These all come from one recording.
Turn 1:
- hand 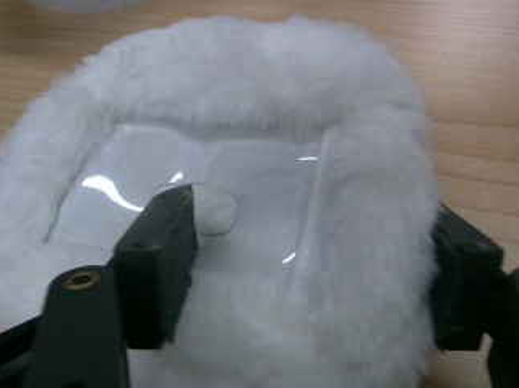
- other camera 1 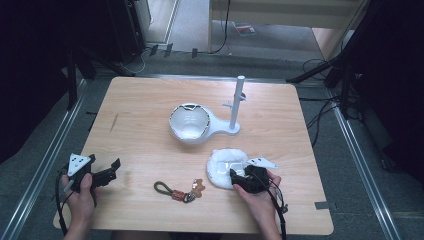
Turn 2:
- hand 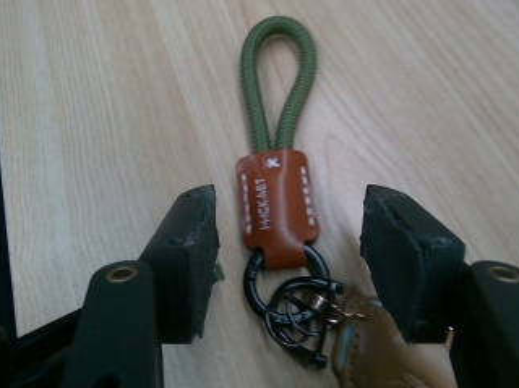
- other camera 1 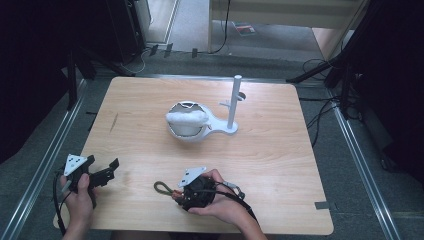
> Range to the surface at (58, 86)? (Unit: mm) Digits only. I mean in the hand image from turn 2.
155
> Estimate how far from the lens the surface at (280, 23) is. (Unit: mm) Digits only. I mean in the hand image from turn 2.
147
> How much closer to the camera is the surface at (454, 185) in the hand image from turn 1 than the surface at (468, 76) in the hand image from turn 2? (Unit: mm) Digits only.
25
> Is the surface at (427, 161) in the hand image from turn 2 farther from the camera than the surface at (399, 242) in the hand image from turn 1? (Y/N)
Y
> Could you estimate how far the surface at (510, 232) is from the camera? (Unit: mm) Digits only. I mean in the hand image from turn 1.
104
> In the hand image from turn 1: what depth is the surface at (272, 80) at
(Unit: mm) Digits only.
111
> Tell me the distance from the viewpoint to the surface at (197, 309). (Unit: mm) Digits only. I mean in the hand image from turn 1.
88
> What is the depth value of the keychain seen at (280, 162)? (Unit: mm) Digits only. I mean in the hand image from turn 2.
120
